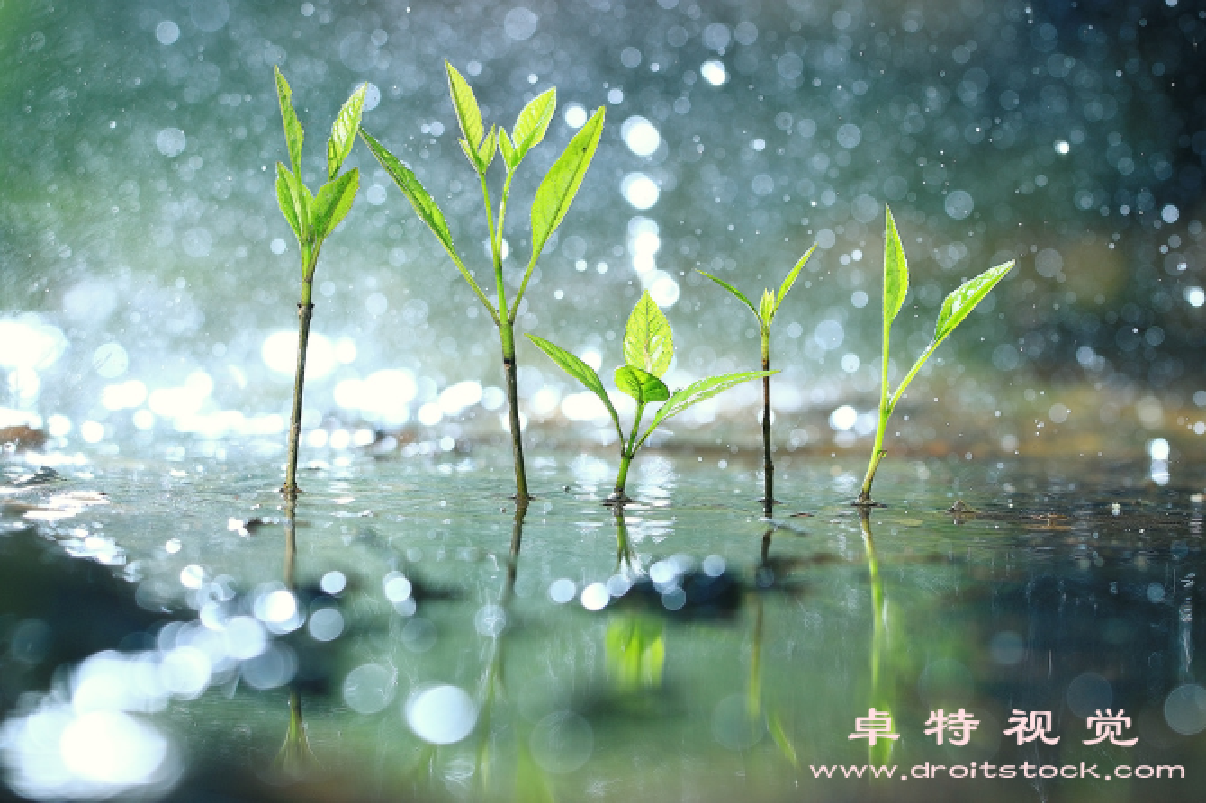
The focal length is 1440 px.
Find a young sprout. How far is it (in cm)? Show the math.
Location: (540, 209)
Edges: (450, 65), (522, 505)
Size in pixels = sqrt((522 - 450)**2 + (505 - 65)**2) = 446 px
Physical size ~ 13.3 cm
Distance from the camera = focal length * physical size / size in pixels = 1440 * 13.3 / 446 = 42.9 cm
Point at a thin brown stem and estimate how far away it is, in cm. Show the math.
Location: (297, 391)
Edges: (288, 496), (306, 283)
Size in pixels = sqrt((306 - 288)**2 + (496 - 283)**2) = 214 px
Physical size ~ 6.5 cm
Distance from the camera = focal length * physical size / size in pixels = 1440 * 6.5 / 214 = 43.7 cm
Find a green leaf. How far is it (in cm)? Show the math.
Location: (562, 182)
Edges: (531, 261), (602, 107)
Size in pixels = sqrt((602 - 531)**2 + (261 - 107)**2) = 170 px
Physical size ~ 5.0 cm
Distance from the camera = focal length * physical size / size in pixels = 1440 * 5.0 / 170 = 42.4 cm
